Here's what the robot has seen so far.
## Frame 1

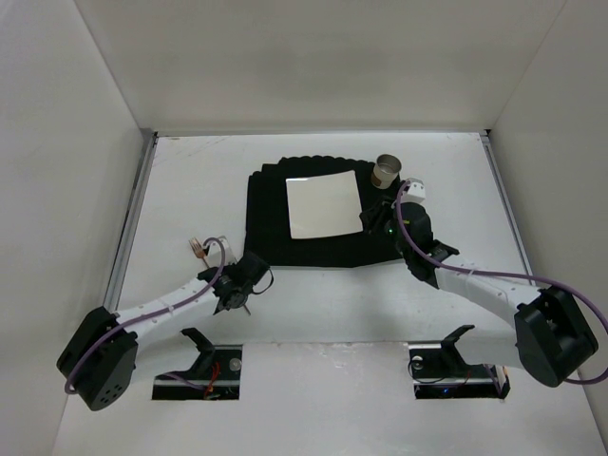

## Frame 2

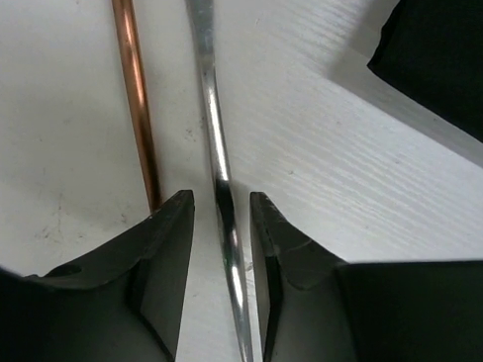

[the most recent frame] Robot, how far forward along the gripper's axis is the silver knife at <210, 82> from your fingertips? 0.035 metres
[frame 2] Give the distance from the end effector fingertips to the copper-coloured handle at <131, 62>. 0.063 metres
